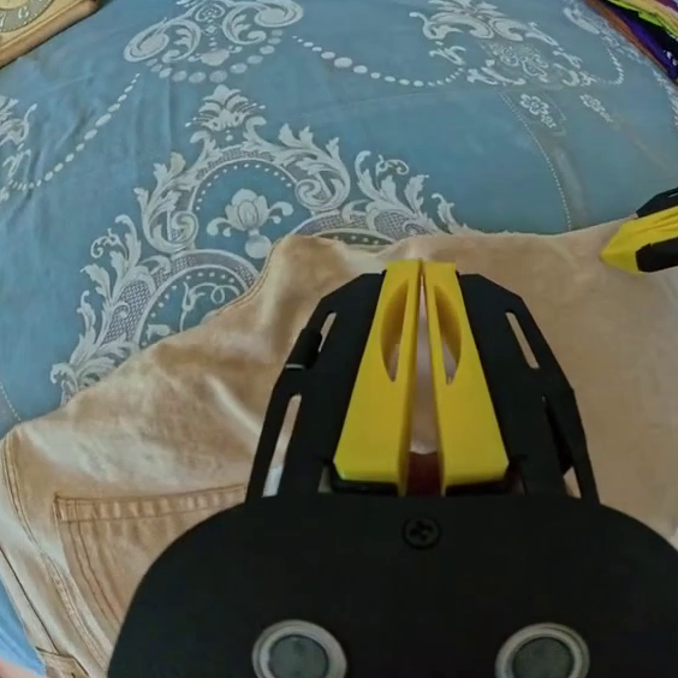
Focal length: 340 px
pixel (408,210) distance from viewpoint (m): 0.261
pixel (216,384) depth (m): 0.198
pixel (427,160) camera distance (m): 0.274
far object pixel (665,337) vs pixel (210,111): pixel (210,111)
spatial distance pixel (210,111) to pixel (216,384) (m): 0.276
range to pixel (296,179) (m): 0.270
pixel (601,424) distance from viewpoint (m): 0.194
pixel (296,179) to pixel (408,210) straight line (m): 0.100
